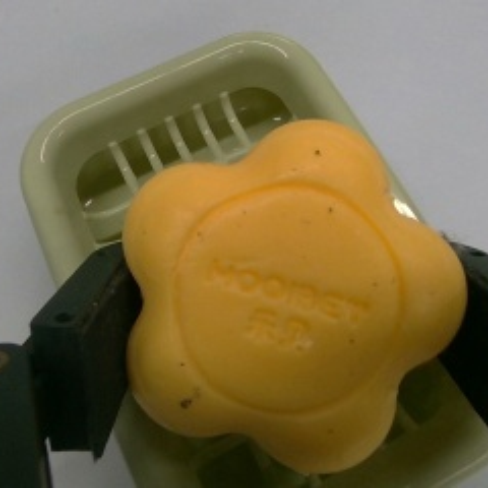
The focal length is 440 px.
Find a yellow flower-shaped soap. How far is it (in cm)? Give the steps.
Location: (301, 285)
Edges: (145, 301), (464, 291)
Size in pixels = √((464 − 145)² + (301 − 291)²) = 319 px
Physical size ≈ 5.3 cm
Depth = focal length × physical size ÷ size in pixels = 440 × 5.3 ÷ 319 = 7.3 cm
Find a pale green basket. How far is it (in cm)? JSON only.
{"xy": [192, 112], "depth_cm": 12.9}
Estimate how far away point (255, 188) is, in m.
0.070
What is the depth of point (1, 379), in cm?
6.2
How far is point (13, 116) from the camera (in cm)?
15.3
